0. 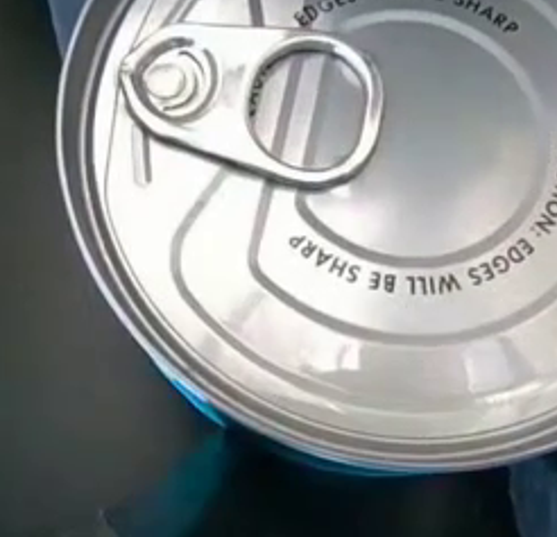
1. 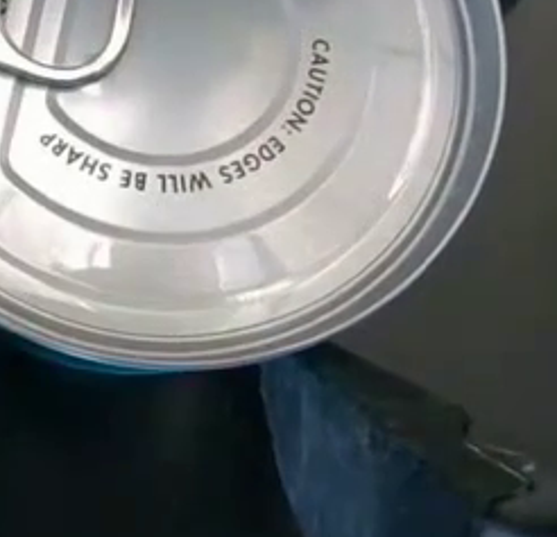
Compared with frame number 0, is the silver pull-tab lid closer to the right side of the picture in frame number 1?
no
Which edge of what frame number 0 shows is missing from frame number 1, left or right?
left
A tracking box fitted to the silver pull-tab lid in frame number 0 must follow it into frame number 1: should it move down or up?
up
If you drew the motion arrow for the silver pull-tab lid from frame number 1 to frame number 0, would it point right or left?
right
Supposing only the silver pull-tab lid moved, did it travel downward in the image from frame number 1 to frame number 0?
yes
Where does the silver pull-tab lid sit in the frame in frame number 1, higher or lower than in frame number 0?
higher
